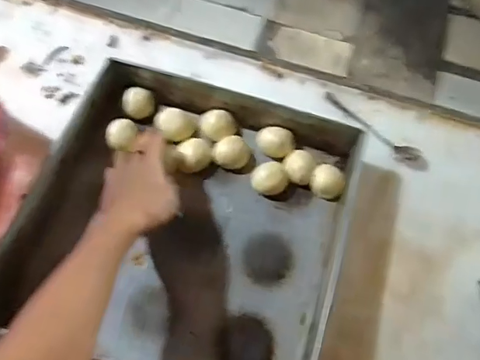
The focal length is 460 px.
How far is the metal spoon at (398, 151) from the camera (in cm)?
74.6
